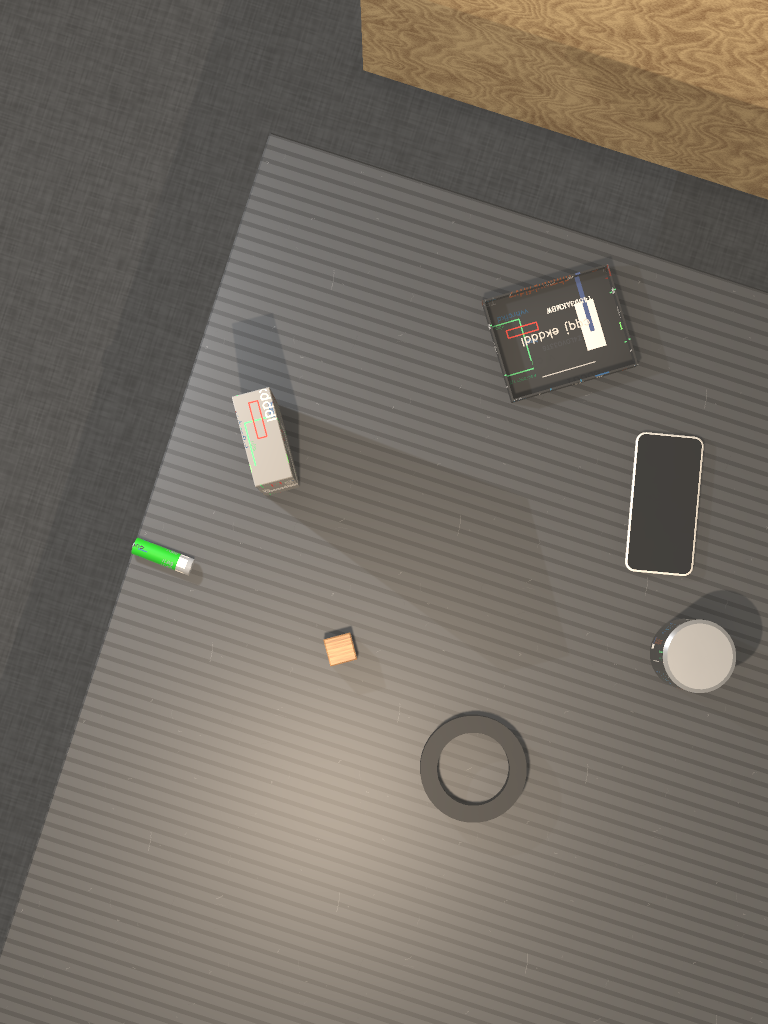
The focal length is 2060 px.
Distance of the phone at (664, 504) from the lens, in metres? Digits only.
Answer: 2.18
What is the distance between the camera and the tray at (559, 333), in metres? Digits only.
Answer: 2.19
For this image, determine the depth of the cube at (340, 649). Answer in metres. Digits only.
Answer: 2.15
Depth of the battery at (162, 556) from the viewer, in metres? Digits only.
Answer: 2.17
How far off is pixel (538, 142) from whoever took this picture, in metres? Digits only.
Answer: 3.16
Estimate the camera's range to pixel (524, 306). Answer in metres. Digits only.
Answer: 2.20
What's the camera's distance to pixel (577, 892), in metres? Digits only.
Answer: 2.17
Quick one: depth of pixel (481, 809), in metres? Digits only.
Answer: 2.15
